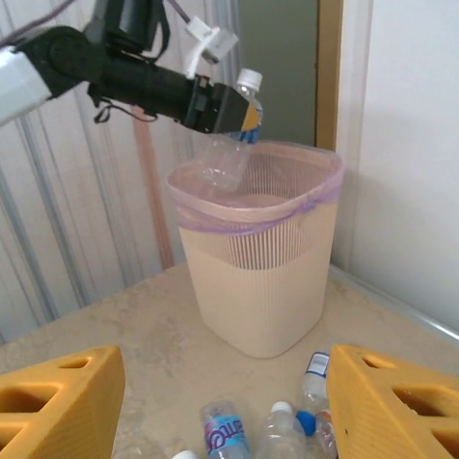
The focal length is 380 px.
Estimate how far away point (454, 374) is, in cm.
59.1
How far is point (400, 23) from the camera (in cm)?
63.1
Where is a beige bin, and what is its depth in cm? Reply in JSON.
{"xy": [258, 239], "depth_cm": 51.6}
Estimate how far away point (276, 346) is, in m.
0.641
